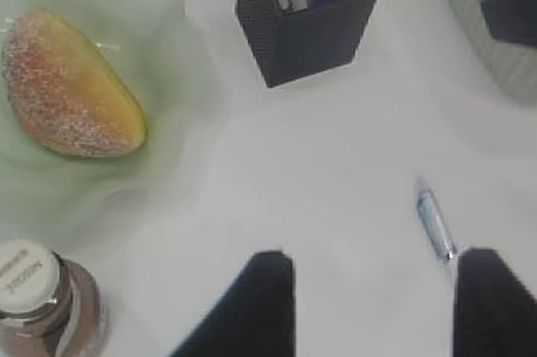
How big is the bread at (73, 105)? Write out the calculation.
True size ≈ 11.1 cm
Edges: (11, 25), (112, 156)
Apparent size = √((112 - 11)² + (156 - 25)²) = 165 px
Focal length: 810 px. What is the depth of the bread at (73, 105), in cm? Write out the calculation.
Distance from the camera = focal length × true size / apparent size = 810 × 11.1 / 165 = 54.5 cm
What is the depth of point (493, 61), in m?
0.647
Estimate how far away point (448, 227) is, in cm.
60.4
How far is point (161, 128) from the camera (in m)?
0.556
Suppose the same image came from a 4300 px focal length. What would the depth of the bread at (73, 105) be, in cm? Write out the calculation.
Distance from the camera = focal length × true size / apparent size = 4300 × 11.1 / 165 = 289.3 cm
